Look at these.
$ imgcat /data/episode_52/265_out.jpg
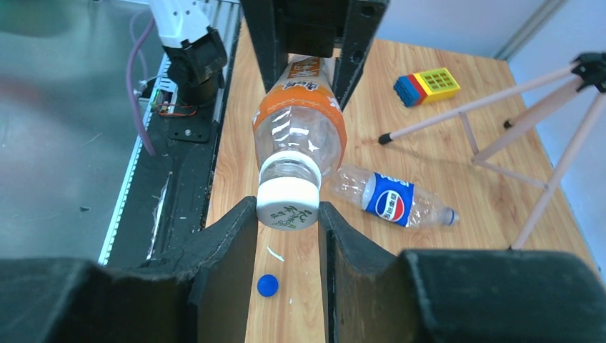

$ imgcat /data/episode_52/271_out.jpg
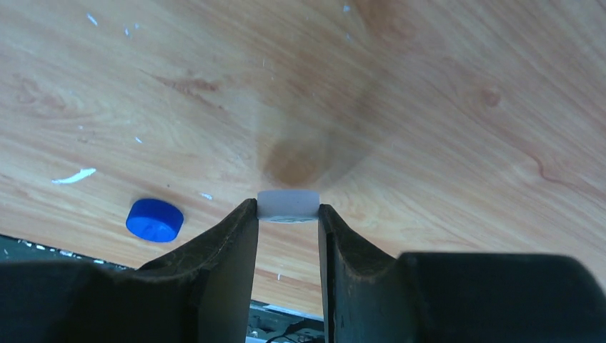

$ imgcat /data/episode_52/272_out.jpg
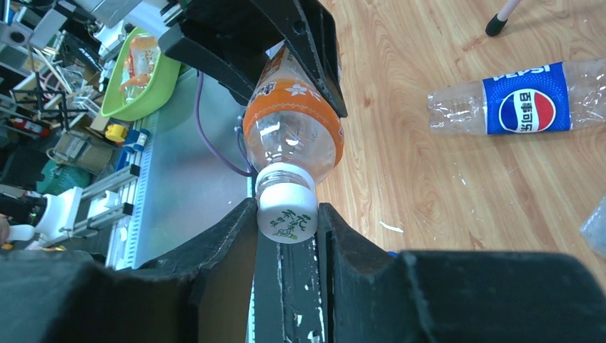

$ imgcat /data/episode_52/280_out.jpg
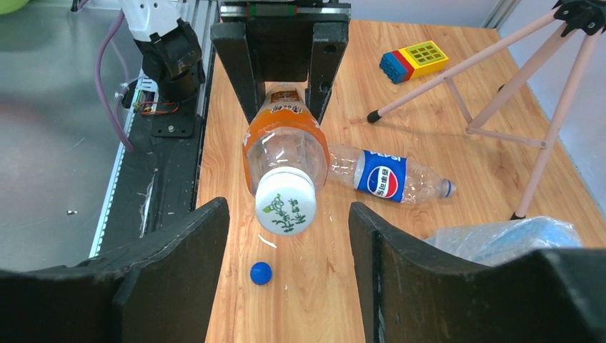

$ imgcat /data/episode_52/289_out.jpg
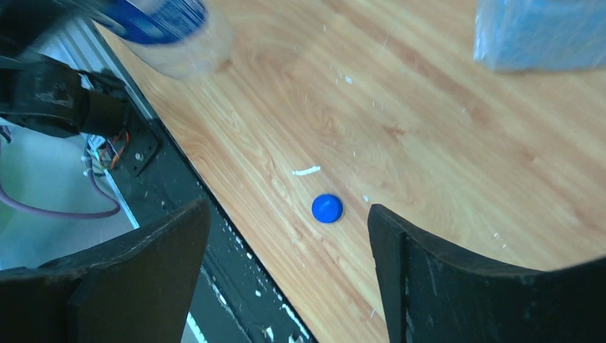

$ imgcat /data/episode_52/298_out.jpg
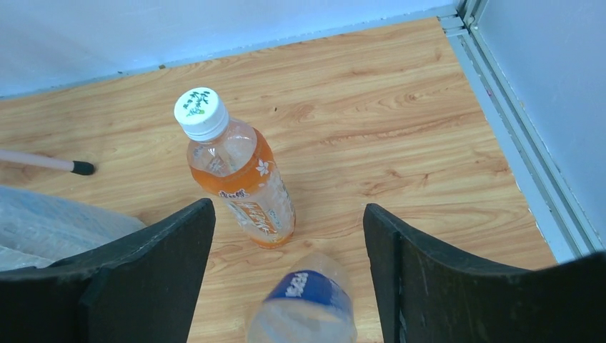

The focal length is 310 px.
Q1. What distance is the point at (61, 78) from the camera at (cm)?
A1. 54.2cm

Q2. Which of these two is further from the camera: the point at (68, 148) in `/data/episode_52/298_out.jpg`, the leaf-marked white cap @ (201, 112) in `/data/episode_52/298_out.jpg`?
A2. The point at (68, 148) in `/data/episode_52/298_out.jpg`

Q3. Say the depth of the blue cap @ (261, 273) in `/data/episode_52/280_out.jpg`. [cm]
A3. 42.5cm

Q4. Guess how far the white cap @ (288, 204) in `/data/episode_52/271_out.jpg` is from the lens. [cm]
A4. 13.9cm

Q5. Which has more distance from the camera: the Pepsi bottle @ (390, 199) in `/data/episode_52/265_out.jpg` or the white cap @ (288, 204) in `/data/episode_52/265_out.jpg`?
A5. The Pepsi bottle

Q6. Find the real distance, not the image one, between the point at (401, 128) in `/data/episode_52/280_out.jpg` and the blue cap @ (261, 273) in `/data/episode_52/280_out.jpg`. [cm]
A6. 37.7cm

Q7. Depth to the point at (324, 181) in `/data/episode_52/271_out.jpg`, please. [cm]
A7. 15.4cm

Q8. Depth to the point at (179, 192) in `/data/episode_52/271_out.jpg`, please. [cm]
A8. 16.9cm

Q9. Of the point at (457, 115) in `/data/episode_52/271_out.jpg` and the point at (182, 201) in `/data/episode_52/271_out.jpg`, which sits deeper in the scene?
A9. The point at (182, 201) in `/data/episode_52/271_out.jpg`

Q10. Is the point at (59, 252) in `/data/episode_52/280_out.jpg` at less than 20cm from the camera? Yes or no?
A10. No

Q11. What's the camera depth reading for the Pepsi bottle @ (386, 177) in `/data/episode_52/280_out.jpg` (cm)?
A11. 49.0cm

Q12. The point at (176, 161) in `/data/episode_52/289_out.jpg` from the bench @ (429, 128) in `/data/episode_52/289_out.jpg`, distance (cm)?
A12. 31.8cm

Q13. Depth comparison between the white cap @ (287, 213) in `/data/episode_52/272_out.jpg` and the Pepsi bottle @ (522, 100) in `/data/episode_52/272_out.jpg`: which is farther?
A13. The Pepsi bottle

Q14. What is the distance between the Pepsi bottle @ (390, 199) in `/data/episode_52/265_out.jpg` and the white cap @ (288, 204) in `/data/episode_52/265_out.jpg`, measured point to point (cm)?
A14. 40.5cm

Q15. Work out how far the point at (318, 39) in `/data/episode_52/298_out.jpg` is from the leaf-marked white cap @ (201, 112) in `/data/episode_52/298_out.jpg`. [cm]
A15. 38.1cm

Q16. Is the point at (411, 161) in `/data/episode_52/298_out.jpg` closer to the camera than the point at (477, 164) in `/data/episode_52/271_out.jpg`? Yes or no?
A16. No

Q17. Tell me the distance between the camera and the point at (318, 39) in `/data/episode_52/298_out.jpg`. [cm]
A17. 50.8cm

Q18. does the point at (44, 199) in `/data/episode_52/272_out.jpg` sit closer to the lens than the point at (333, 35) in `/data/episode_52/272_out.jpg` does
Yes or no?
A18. No

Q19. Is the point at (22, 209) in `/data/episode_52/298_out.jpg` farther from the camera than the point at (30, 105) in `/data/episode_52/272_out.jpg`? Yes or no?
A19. No

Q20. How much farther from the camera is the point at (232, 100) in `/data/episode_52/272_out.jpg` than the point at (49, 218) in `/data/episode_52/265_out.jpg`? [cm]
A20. 27.2cm

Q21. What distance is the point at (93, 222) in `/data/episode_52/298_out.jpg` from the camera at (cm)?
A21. 27.9cm

